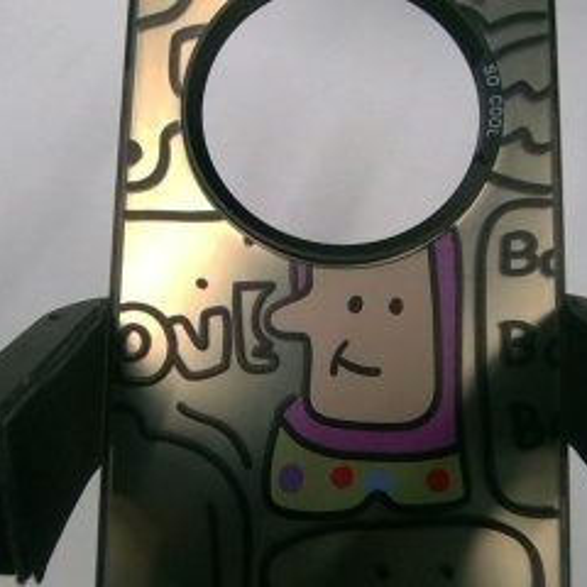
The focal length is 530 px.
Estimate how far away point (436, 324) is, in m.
0.082
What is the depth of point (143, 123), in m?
0.086
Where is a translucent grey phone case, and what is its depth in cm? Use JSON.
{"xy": [336, 439], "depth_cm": 8.0}
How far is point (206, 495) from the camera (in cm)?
7.9
